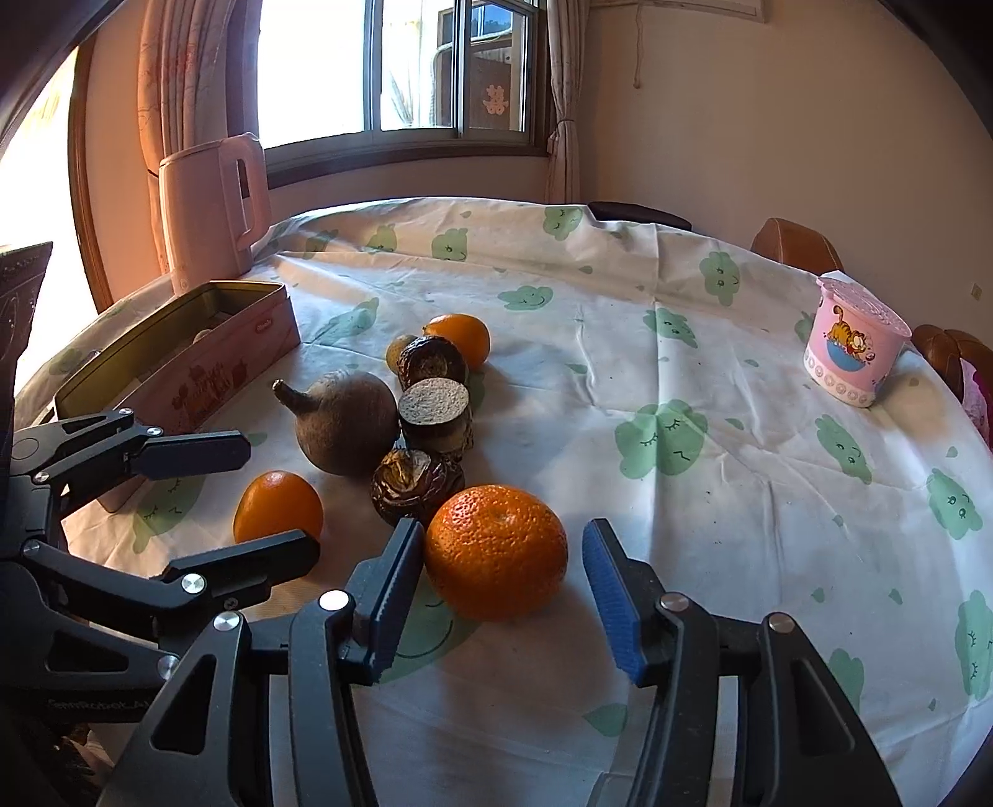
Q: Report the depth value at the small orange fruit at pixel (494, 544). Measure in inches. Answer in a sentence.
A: Looking through the camera, the small orange fruit at pixel (494, 544) is about 4.0 in away.
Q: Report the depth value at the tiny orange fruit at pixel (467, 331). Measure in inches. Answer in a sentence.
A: Looking through the camera, the tiny orange fruit at pixel (467, 331) is about 8.4 in away.
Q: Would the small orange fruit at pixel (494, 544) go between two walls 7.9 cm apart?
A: yes
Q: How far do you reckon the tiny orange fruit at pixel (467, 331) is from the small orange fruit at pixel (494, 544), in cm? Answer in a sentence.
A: The distance from the tiny orange fruit at pixel (467, 331) to the small orange fruit at pixel (494, 544) is 14.2 cm.
